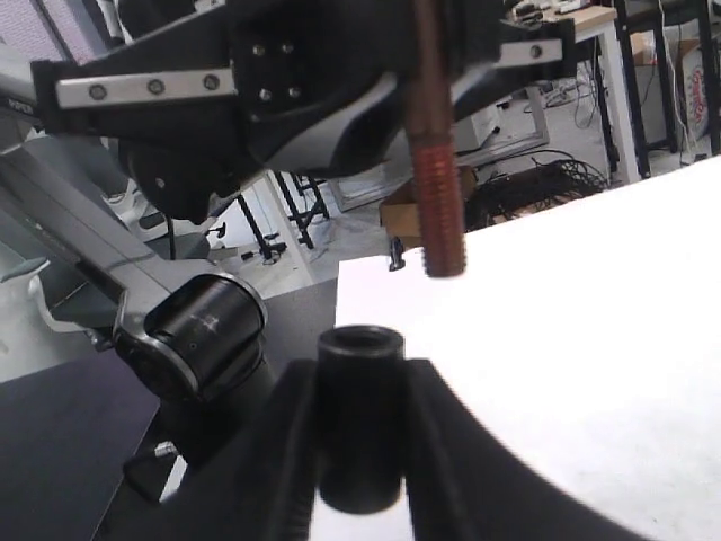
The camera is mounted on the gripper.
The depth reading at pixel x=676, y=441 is 14.4 in.
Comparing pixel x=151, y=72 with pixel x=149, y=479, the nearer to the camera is pixel x=151, y=72.
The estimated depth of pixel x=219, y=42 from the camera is 6.2 in.
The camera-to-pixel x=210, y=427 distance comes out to 17.2 in.
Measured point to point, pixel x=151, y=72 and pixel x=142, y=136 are 0.7 in apart.
